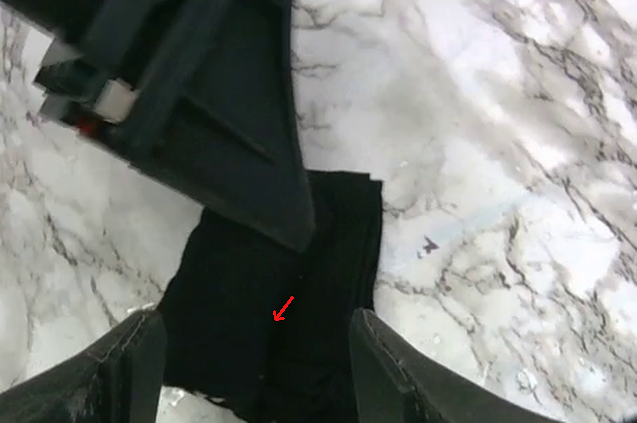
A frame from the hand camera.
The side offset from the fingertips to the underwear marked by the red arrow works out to 0.5 cm to the right.
